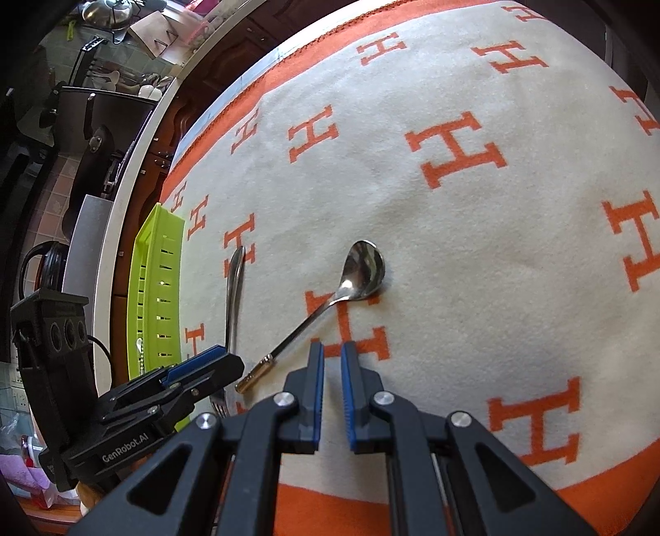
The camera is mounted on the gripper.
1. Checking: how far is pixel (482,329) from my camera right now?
3.7 inches
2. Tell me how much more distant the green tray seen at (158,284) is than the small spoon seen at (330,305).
4.1 inches
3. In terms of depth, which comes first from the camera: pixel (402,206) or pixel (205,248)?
pixel (402,206)
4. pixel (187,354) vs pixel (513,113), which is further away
pixel (187,354)
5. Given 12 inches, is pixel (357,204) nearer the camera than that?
yes
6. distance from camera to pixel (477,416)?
3.4 inches
